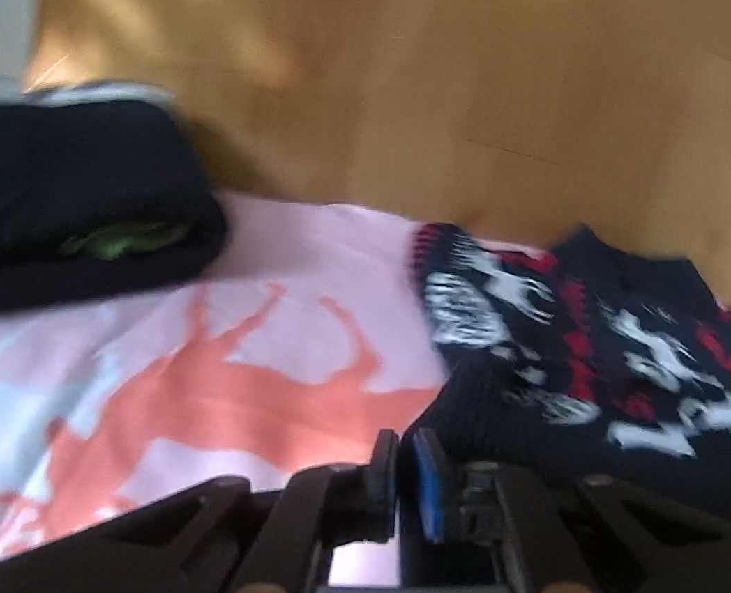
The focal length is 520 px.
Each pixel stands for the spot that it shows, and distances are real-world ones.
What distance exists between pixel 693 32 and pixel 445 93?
21.9 centimetres

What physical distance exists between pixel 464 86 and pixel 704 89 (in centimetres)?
20.8

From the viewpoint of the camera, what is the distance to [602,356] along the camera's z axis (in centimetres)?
27.2

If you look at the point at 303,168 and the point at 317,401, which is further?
the point at 303,168

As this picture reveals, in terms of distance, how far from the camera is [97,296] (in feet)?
0.89

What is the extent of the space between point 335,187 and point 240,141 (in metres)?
0.09

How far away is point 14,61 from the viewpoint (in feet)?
1.33

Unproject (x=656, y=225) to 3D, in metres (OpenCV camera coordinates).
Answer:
(0.260, -0.067, 0.426)

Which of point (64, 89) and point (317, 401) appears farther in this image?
point (64, 89)

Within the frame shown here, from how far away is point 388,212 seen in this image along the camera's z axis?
1.473ft

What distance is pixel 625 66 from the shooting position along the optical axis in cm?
36.1

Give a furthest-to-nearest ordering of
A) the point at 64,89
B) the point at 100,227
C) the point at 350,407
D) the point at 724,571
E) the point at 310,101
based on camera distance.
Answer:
the point at 310,101 → the point at 64,89 → the point at 100,227 → the point at 350,407 → the point at 724,571

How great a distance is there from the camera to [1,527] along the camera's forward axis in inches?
5.78

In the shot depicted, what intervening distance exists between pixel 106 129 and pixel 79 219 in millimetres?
88

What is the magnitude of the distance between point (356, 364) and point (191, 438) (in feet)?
0.31

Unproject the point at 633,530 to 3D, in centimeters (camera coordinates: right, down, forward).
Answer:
(4.1, 3.7, 6.9)

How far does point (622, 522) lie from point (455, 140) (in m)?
0.38

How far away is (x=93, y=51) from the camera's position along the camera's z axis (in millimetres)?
395

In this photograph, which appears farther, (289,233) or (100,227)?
(289,233)

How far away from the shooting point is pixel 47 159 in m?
0.28

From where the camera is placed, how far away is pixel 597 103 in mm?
382

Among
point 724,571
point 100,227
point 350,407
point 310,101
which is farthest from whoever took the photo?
point 310,101

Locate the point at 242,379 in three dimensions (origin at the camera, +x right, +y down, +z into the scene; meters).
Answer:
(-0.057, 0.038, 0.240)
